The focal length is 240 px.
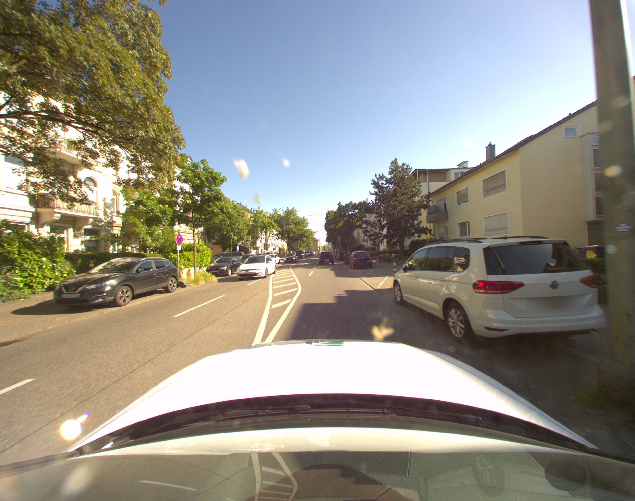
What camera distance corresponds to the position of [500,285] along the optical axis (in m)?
3.18

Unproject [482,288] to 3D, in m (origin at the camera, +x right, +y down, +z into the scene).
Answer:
(2.27, 0.55, 3.36)

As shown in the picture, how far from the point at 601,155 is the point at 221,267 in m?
18.2

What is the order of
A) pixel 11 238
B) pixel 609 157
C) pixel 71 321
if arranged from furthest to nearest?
pixel 11 238, pixel 71 321, pixel 609 157

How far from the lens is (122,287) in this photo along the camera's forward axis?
807cm

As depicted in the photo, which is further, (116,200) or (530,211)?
(116,200)

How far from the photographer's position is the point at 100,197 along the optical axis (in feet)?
62.9

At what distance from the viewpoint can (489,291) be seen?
3263mm

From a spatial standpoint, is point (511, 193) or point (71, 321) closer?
point (71, 321)

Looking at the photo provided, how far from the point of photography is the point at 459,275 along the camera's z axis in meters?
3.76

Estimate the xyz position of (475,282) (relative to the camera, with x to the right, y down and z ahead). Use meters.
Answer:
(2.23, 0.48, 3.44)

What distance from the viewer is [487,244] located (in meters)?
3.52

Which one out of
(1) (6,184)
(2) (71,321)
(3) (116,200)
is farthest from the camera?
(3) (116,200)

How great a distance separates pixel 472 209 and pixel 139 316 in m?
24.7

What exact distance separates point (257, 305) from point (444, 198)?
26.5m

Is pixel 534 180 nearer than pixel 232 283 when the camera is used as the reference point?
No

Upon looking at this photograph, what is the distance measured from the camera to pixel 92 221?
1729 centimetres

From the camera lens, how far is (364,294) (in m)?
8.30

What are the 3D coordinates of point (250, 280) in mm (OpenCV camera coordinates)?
(-4097, 1802, 13611)

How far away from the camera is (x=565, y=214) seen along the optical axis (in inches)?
636

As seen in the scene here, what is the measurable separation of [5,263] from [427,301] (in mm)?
14706

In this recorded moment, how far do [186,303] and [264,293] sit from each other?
2.60 meters

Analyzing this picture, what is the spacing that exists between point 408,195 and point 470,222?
6.84 metres
